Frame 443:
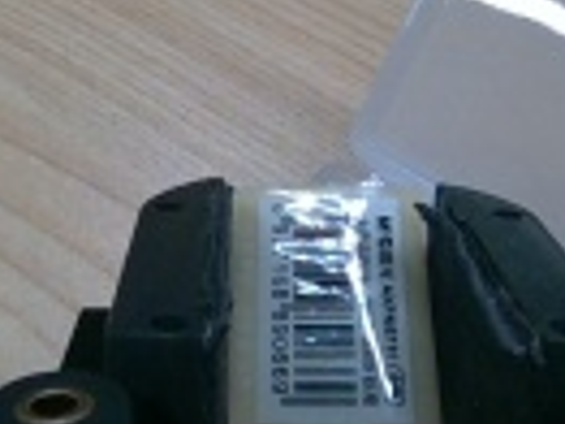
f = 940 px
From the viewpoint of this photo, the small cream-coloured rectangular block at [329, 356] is 3.8 inches away.
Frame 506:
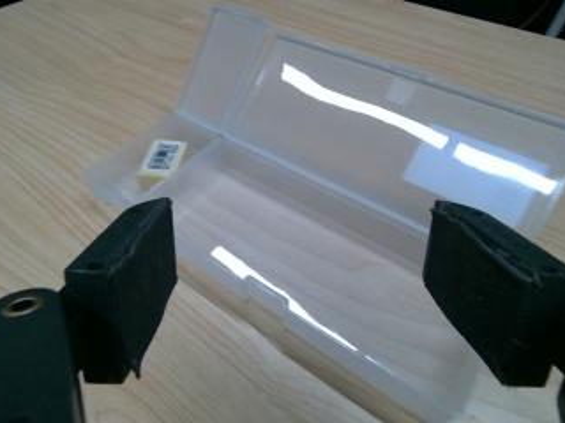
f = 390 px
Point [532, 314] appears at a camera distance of 2.8 inches.
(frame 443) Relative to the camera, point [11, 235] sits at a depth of 6.1 inches.
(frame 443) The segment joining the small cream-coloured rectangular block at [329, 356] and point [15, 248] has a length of 3.0 inches.
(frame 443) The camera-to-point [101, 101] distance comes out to 6.8 inches.
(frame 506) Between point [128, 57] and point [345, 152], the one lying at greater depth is point [128, 57].
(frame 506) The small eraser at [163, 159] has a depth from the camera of 9.2 inches.
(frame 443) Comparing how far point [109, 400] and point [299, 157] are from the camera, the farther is point [299, 157].
